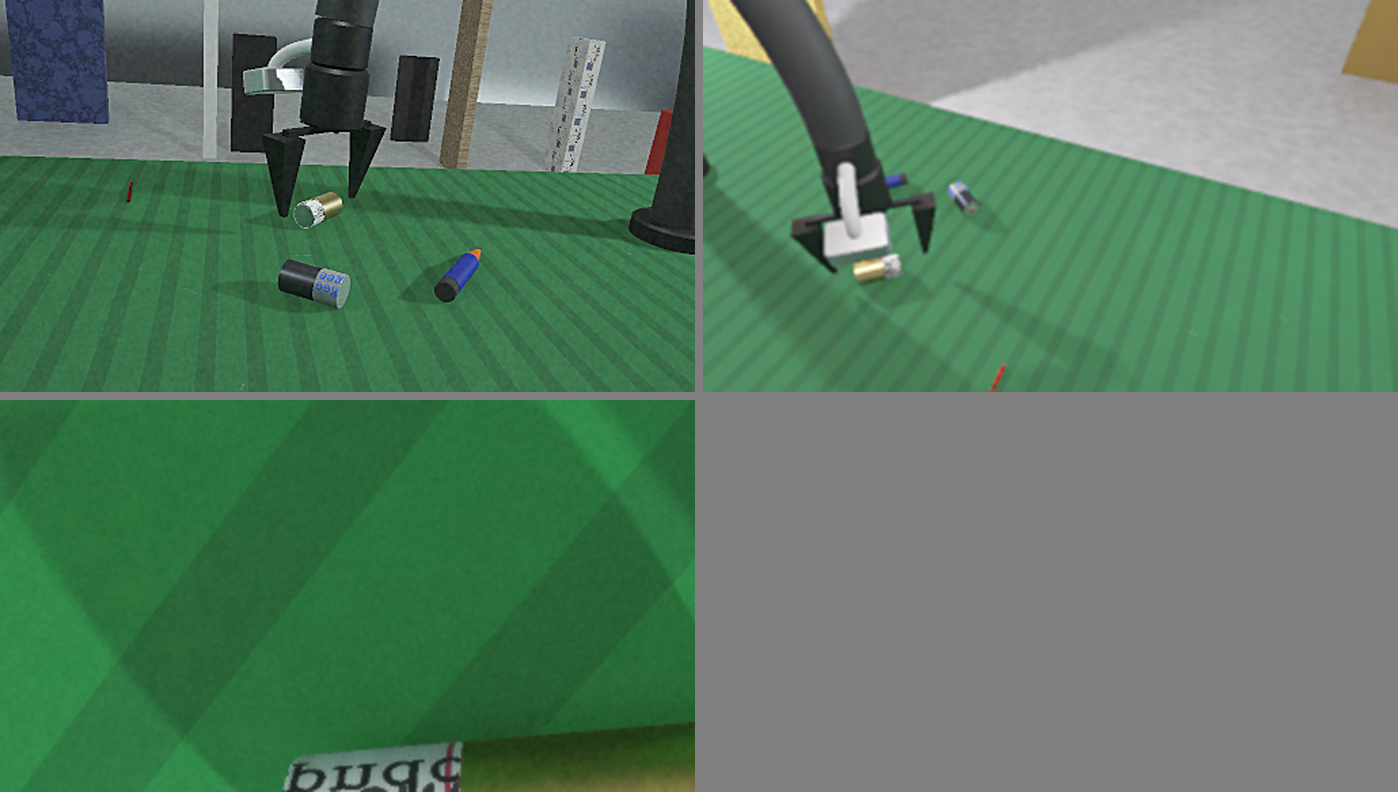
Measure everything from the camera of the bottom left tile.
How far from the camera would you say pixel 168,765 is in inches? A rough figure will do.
Looks like 5 inches.

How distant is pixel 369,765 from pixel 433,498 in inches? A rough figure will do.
It's about 1 inch.

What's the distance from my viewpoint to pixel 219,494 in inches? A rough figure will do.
5 inches from the camera.

